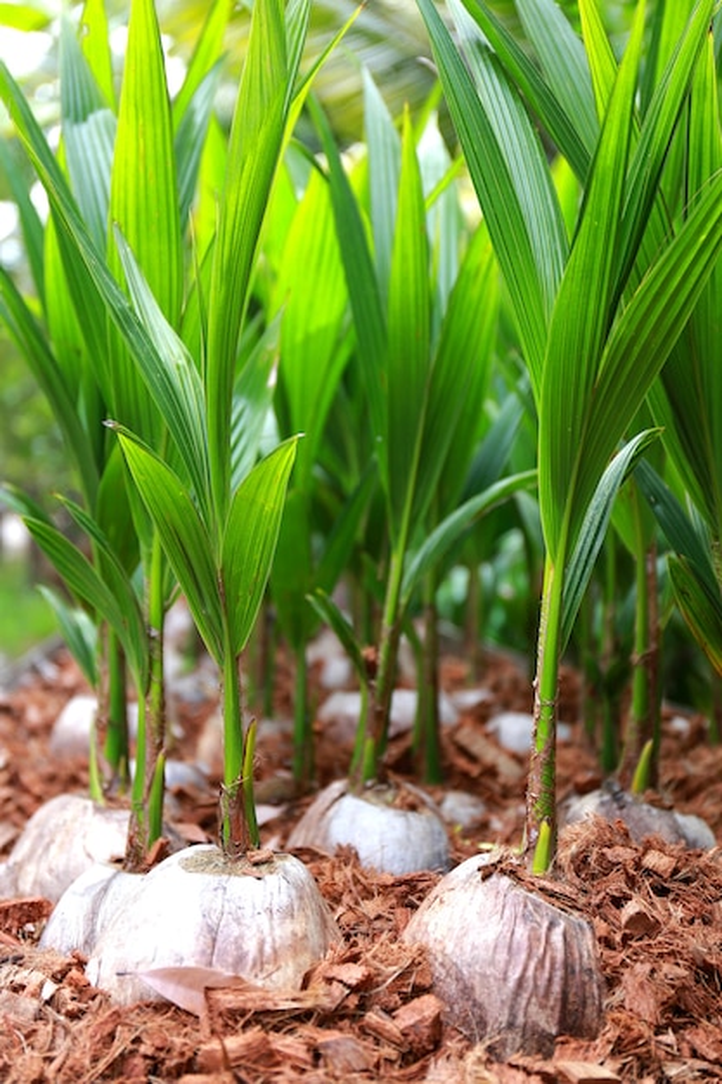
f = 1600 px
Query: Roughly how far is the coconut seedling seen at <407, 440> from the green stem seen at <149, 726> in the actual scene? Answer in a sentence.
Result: I get 44 centimeters.
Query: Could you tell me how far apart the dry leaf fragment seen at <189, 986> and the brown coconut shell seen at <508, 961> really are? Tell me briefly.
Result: approx 26 centimeters
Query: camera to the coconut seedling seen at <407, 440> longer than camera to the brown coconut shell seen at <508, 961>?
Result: Yes
